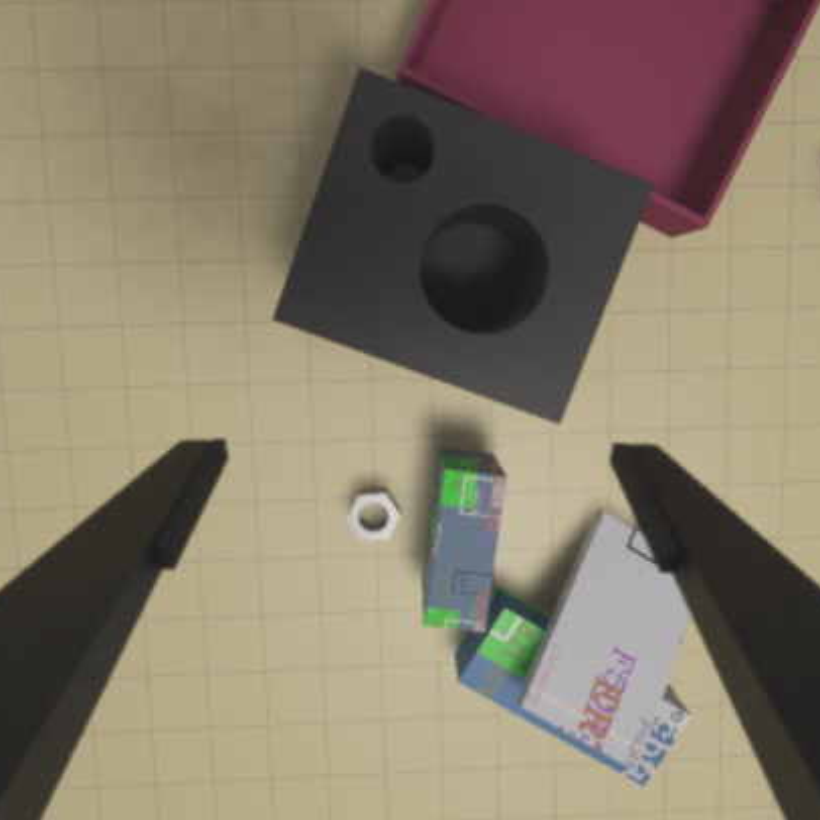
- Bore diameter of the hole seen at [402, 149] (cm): 2.0 centimetres
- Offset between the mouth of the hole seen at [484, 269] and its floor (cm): 4.1 centimetres
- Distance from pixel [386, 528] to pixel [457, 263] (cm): 11.2 centimetres
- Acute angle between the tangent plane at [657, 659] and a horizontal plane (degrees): 22°
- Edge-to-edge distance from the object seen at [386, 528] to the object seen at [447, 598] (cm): 1.3 centimetres
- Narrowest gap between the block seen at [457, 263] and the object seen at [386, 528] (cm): 5.6 centimetres
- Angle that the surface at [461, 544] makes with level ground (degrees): 0°
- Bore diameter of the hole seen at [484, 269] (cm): 4.1 centimetres
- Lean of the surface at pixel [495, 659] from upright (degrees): 90°
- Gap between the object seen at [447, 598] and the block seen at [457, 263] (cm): 2.7 centimetres
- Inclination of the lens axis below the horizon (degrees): 81°
